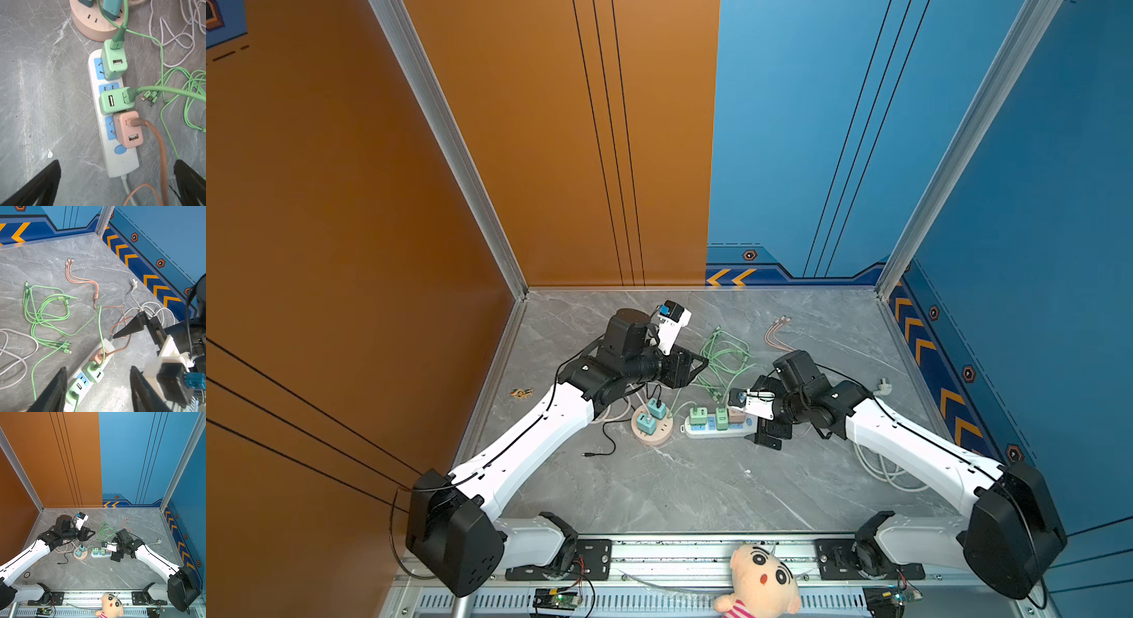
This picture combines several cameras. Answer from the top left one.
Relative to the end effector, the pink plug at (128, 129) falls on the right.
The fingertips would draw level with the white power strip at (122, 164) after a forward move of 5.5 cm.
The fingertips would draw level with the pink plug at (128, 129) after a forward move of 4.8 cm.
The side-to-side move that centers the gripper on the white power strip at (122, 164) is 0.9 cm right.
